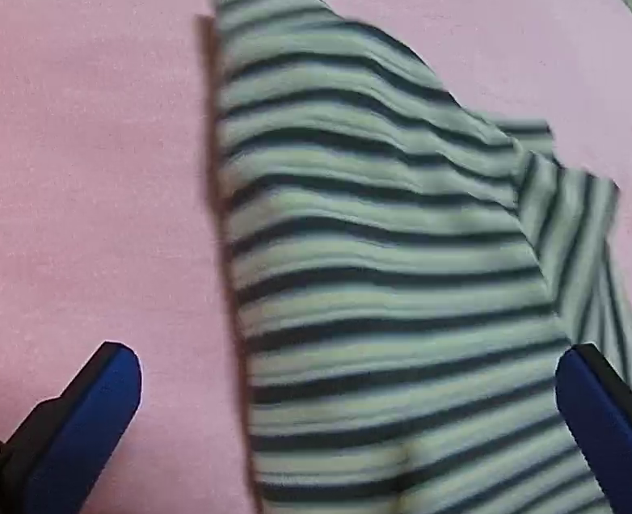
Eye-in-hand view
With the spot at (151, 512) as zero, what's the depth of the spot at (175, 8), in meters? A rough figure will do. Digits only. 0.08
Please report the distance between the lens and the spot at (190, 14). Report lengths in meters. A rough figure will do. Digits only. 0.25
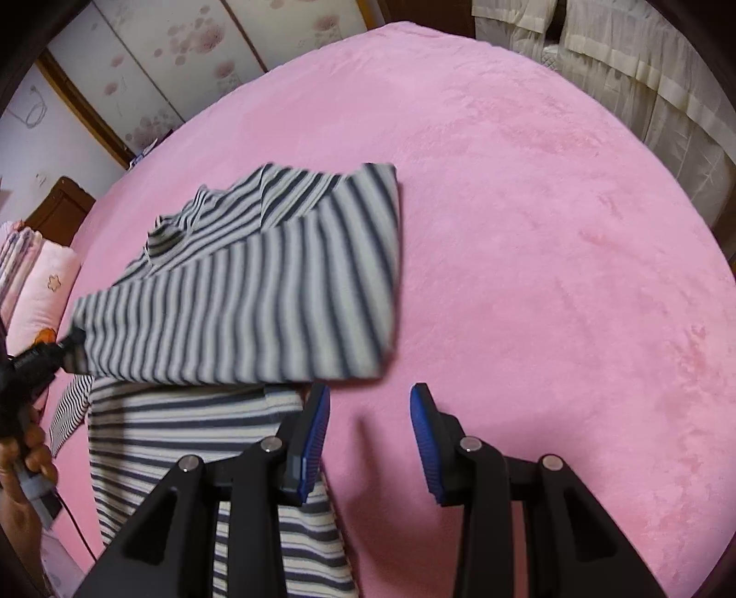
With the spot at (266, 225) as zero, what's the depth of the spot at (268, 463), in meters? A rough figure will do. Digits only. -0.17
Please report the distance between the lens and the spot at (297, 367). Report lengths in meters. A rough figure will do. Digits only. 0.17
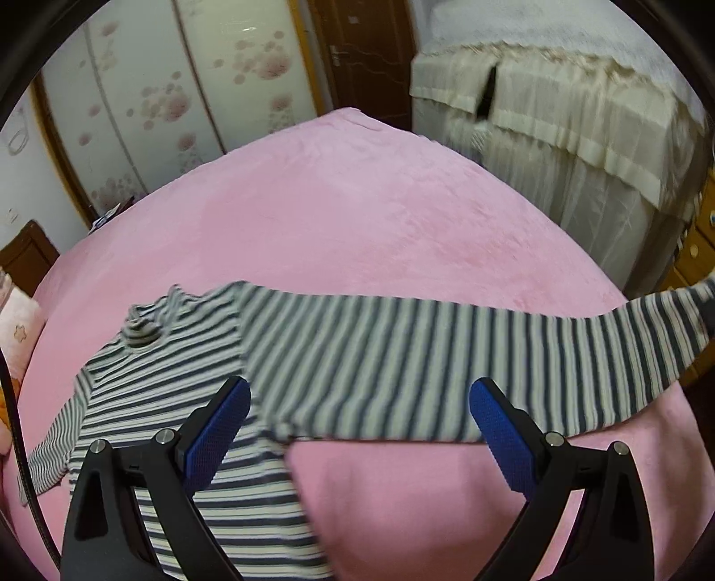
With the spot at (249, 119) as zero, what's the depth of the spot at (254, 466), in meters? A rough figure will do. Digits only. -1.31
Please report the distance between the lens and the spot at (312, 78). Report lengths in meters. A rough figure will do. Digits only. 1.40
